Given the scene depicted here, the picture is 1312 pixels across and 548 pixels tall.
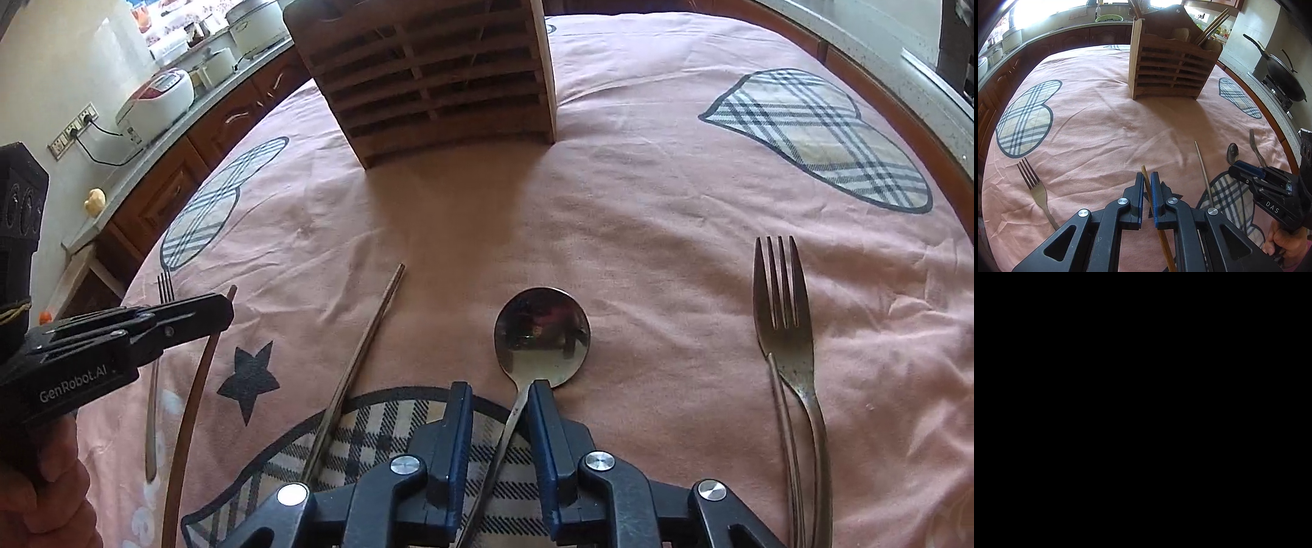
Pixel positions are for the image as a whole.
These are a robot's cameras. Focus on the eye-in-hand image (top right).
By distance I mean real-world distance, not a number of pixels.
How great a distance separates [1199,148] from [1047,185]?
0.702ft

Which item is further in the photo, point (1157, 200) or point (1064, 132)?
point (1064, 132)

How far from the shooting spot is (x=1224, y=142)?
0.200 meters

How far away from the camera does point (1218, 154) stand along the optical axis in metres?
0.183

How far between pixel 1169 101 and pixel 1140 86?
63mm

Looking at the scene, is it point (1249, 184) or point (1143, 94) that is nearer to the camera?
point (1249, 184)

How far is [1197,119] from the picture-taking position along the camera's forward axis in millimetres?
216

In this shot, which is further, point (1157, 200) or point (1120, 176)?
point (1120, 176)

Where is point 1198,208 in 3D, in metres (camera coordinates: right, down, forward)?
(0.063, 0.080, 0.134)

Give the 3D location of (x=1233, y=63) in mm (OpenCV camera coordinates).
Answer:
(491, -455, 497)

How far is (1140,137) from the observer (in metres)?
0.174

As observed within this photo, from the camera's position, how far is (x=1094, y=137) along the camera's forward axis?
0.160 metres

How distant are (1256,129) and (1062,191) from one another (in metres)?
0.422

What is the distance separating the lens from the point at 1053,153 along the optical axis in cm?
13.5

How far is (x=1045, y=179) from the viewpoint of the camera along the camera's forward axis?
4.53 inches

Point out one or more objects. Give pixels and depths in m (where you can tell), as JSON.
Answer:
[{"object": "wooden utensil holder", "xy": [1172, 66], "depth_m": 0.178}, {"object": "pink tablecloth", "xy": [1102, 130], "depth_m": 0.170}, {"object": "wooden chopstick", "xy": [1146, 178]}]

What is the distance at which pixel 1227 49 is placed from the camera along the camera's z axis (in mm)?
667

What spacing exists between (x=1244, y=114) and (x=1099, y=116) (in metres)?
0.360
